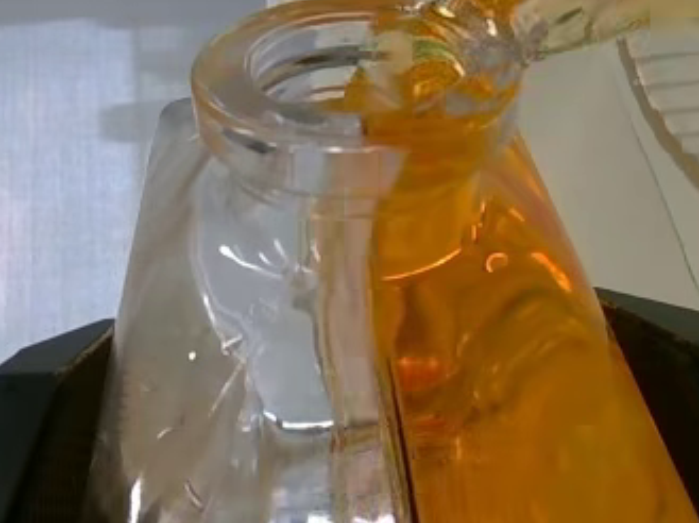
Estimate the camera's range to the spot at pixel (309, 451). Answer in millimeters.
71 mm
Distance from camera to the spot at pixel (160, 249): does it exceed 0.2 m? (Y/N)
N
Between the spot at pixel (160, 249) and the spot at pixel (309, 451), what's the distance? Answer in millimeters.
29 mm
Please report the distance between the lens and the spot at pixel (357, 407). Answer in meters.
0.07 m
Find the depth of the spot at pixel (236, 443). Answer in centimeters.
7 cm
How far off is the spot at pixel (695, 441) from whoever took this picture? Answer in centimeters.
7 cm
